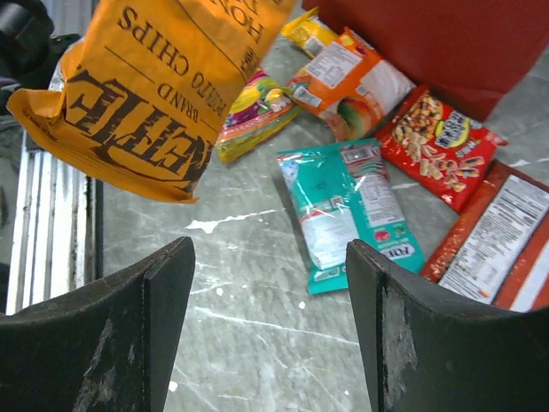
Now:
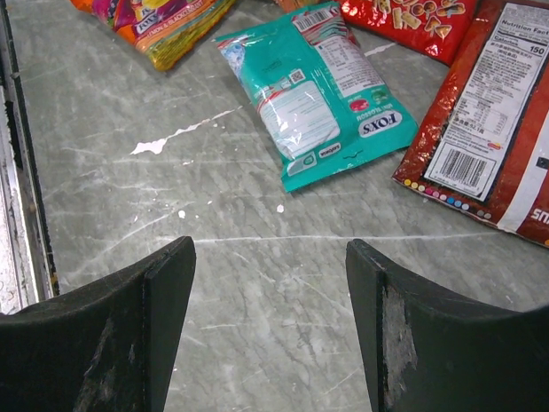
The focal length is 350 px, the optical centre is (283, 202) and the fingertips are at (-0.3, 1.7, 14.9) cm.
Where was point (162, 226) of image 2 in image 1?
[201, 298]
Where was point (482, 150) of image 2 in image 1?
[473, 295]
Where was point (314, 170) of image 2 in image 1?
[336, 280]
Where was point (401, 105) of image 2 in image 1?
[415, 239]
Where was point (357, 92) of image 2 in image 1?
[382, 225]
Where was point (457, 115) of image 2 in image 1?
[457, 261]
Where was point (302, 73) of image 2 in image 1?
[342, 200]
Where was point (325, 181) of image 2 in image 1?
[343, 291]
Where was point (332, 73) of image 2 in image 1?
[365, 205]
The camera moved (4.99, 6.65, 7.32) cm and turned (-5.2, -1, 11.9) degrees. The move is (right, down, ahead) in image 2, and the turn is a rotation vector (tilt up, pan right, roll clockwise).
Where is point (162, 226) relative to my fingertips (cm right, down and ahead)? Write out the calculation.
Same point in image 1: (201, 298)
Lens distortion: small
Corrected for the turn = (201, 298) rotated by (5.2, 1, -11.9) degrees = (227, 278)
Disparity in x = 227 - 162 = 65 px
Pixels from centre = 227 - 283 = -56 px
Depth = (focal length * move right - pixels from centre * move ahead) / disparity = (350 * 4.99 - (-56) * 7.32) / 65 = (1746.5 - (-409.92)) / 65 = 2156.42 / 65 = 33.2 cm
Right of the camera = (x - centre x) * depth / focal length = (162 - 283) * 33.2 / 350 = -11.5 cm
Down from the camera = (y - centre y) * depth / focal length = (226 - 202) * 33.2 / 350 = 2.3 cm
Offset = (right, down, depth) - fingertips = (-11.5, 2.3, 33.2) - (-0.3, 1.7, 14.9) = (-11.2, 0.6, 18.3) cm
Between the fingers? no
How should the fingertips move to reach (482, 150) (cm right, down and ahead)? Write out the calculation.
Same point in image 1: (473, 295)
Lens distortion: small
Corrected for the turn = (473, 295) rotated by (5.2, 1, -11.9) degrees = (490, 221)
Disparity in y = 221 - 150 = 71 px
Pixels from centre = 221 - 202 = 19 px
Depth = (focal length * move down - pixels from centre * move ahead) / disparity = (350 * 6.65 - 19 * 7.32) / 71 = (2327.5 - 139.08) / 71 = 2188.42 / 71 = 30.8 cm
Right of the camera: about 17.8 cm
Down from the camera: about -4.6 cm
Offset = (right, down, depth) - fingertips = (17.8, -4.6, 30.8) - (-0.3, 1.7, 14.9) = (18.1, -6.3, 15.9) cm
Between the fingers? no
